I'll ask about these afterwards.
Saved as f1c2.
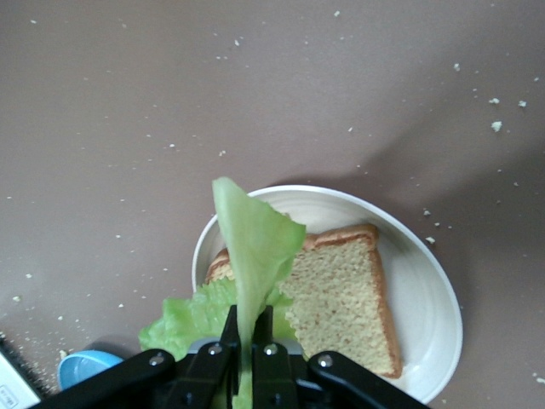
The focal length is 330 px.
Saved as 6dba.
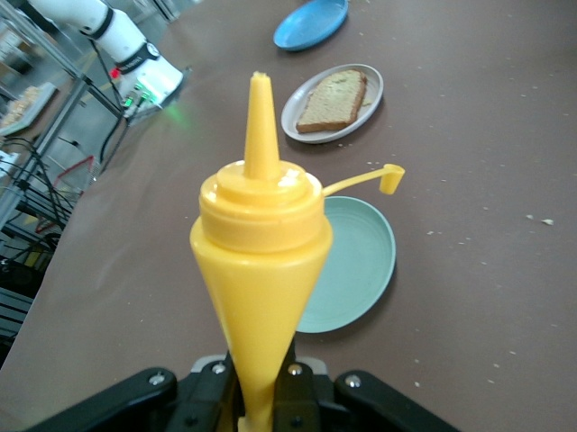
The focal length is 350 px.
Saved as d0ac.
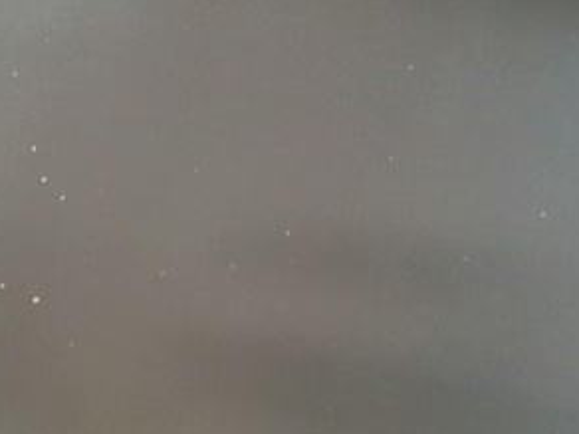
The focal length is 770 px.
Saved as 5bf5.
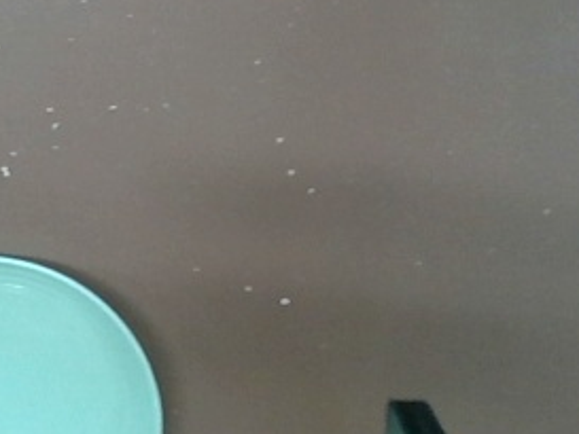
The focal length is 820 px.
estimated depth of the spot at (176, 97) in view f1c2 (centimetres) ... 25.2
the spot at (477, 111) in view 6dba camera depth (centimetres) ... 51.0
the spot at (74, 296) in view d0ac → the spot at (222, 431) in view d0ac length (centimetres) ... 13.1
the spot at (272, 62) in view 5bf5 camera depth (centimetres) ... 46.6
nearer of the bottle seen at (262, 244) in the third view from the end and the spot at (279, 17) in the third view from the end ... bottle seen at (262, 244) in the third view from the end
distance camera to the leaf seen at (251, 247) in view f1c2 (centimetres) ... 13.9
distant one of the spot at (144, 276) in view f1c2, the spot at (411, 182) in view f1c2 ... spot at (144, 276) in view f1c2
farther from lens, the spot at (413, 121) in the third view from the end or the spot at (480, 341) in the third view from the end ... spot at (413, 121) in the third view from the end
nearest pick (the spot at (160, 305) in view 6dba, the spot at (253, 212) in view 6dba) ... spot at (253, 212) in view 6dba
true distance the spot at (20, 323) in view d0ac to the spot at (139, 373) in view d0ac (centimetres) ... 8.3
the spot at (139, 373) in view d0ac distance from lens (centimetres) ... 49.0
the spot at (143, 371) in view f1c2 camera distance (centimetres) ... 10.3
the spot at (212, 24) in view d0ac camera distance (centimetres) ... 45.9
